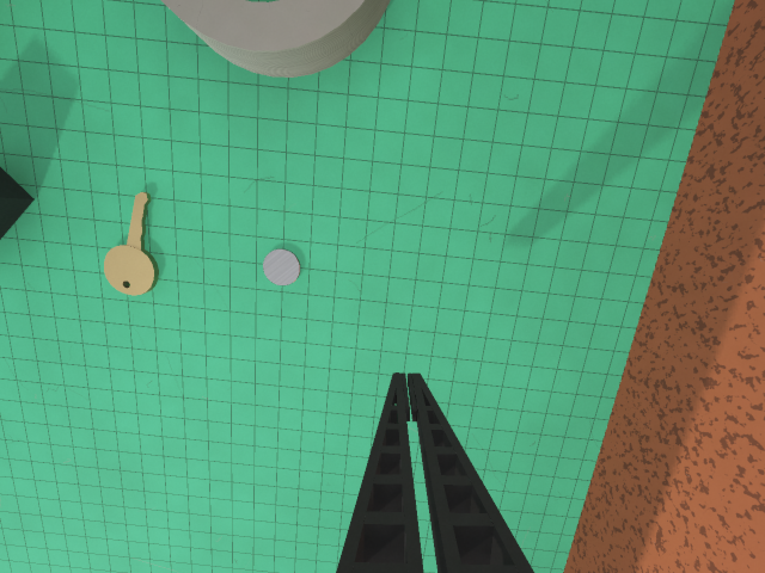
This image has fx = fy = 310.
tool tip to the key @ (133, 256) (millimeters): 156
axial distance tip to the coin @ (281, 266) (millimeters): 34
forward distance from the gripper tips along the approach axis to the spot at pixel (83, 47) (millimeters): 37
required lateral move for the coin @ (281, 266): left
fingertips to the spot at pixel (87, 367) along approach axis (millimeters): 37
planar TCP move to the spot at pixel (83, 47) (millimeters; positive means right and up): (-153, 151)
